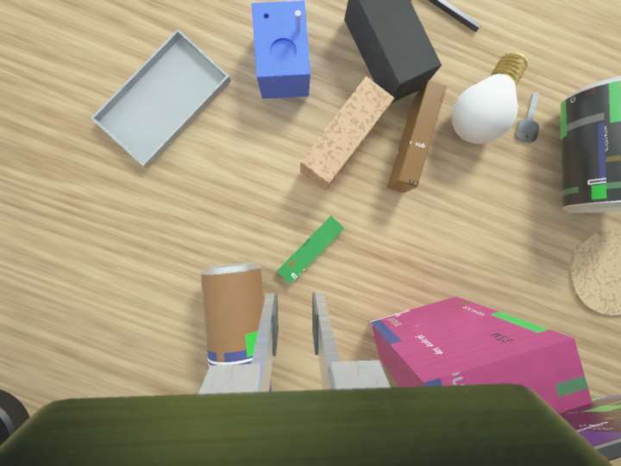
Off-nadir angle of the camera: 3°
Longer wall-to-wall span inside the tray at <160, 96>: 12 cm
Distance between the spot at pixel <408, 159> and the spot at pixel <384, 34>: 11 cm
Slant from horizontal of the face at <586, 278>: 0°
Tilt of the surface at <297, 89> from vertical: 0°
